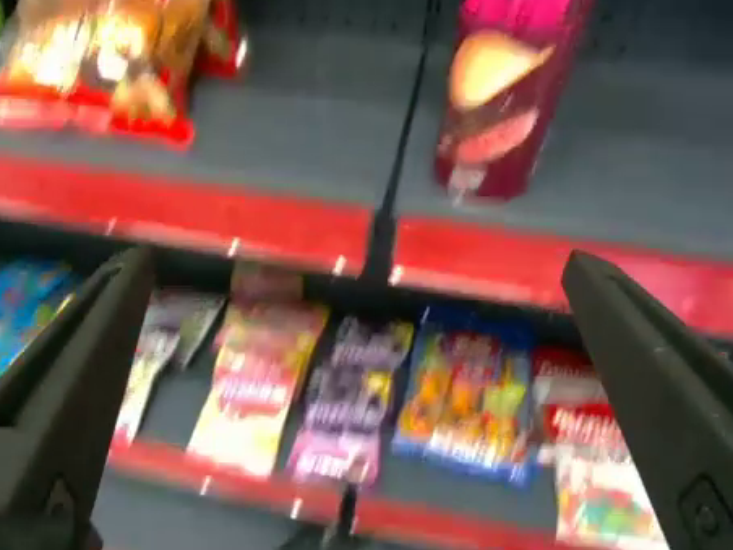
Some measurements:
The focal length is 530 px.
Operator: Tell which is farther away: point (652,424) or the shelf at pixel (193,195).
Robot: the shelf at pixel (193,195)
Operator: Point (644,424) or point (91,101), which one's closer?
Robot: point (644,424)
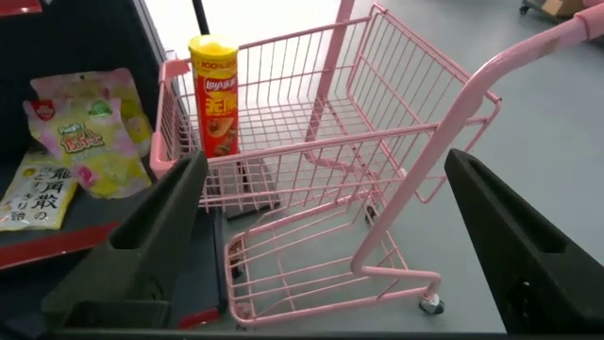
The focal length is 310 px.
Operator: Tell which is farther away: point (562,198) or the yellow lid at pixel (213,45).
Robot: point (562,198)
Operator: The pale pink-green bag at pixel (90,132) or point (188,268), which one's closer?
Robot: the pale pink-green bag at pixel (90,132)
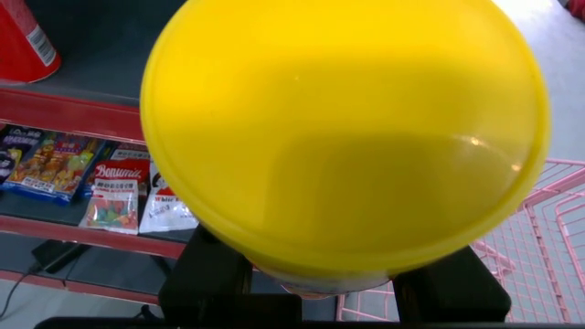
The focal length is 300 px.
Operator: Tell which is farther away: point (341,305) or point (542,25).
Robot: point (542,25)
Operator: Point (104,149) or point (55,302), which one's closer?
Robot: point (104,149)
